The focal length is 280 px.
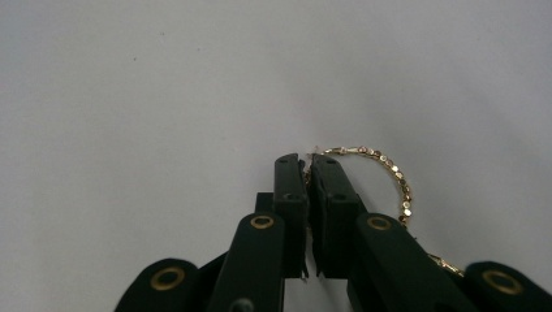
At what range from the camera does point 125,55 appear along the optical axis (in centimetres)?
14.3

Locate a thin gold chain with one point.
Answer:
[399, 182]

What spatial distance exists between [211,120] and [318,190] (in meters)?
0.067

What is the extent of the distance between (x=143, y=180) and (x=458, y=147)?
0.131m

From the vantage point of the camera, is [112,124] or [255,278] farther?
[112,124]

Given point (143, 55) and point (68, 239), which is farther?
point (143, 55)

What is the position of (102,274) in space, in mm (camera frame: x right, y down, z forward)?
(-68, 47, 110)

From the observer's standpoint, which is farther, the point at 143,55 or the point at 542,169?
the point at 143,55

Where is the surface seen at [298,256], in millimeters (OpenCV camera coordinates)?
(6, 26, 74)

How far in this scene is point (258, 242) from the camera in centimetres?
6.2

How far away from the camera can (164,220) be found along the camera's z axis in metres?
0.114

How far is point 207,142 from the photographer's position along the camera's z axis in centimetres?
12.4

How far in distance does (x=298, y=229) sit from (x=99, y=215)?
0.091 meters

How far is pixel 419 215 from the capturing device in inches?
4.16

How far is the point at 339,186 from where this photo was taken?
0.254ft

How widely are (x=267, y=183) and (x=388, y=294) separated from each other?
0.069 meters

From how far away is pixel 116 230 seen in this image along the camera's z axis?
0.376ft

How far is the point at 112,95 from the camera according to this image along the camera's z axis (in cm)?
13.6
